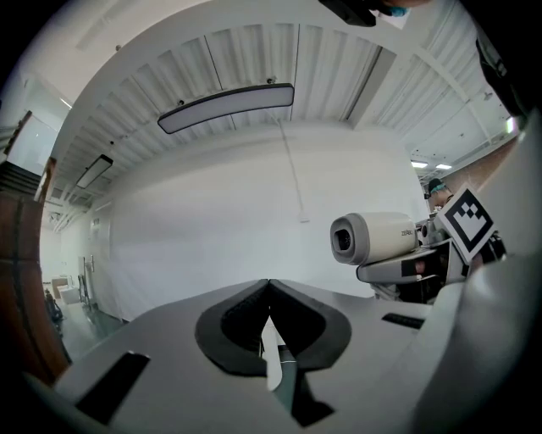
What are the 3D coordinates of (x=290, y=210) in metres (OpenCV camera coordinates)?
(0.165, -0.048, 1.042)

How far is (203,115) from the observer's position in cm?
74.0

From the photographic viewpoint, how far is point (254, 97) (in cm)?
68.1

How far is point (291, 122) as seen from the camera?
3.819 feet

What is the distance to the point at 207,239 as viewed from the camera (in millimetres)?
1050

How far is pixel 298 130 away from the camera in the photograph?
1.14 meters

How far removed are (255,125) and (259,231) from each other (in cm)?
111.0

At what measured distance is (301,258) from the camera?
38.86 inches

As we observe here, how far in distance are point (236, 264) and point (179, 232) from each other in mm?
642

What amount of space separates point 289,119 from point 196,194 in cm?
122.6

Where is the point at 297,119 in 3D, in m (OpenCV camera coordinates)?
(0.300, -1.058, 1.175)

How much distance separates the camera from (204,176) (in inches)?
44.23

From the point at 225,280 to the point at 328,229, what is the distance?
974 millimetres

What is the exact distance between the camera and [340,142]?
3.633ft

